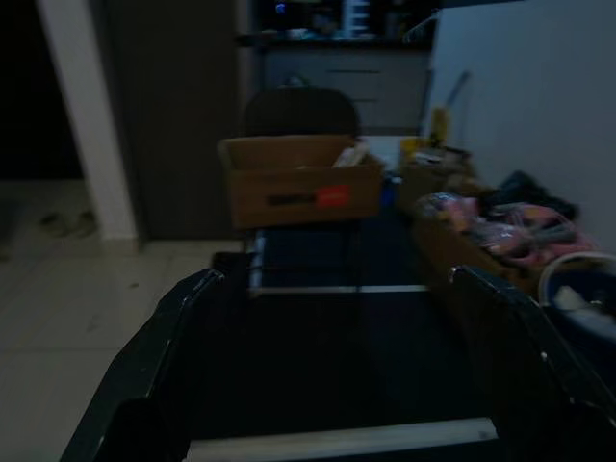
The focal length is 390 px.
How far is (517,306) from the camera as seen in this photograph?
8.1 centimetres

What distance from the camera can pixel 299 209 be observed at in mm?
1080

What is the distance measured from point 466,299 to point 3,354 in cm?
144.2

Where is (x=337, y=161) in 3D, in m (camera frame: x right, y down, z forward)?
(0.085, -0.227, 1.286)

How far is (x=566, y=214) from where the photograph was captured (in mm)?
1269

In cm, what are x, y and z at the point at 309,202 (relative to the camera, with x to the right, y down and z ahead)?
(-0.6, -7.6, 107.7)

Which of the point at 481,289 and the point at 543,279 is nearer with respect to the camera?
the point at 481,289

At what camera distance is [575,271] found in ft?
3.534

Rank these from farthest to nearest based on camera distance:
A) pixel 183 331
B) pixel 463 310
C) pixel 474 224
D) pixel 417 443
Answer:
1. pixel 474 224
2. pixel 417 443
3. pixel 463 310
4. pixel 183 331

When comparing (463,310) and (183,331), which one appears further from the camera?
(463,310)

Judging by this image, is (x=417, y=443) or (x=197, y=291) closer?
(x=197, y=291)

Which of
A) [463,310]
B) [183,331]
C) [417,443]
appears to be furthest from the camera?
[417,443]

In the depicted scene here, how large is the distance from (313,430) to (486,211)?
919 mm

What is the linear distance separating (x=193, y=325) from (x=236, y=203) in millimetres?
958

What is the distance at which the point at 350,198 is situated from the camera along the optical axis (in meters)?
1.106

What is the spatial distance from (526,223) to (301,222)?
26.85 inches

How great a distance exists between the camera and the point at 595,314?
1.016 m

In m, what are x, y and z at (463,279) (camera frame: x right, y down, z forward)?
(0.042, 0.014, 0.108)

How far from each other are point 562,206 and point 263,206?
99.1 centimetres

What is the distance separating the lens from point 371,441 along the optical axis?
0.924 metres

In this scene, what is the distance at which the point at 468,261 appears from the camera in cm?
118.2

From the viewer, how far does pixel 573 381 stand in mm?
67

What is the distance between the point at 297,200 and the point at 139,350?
996mm
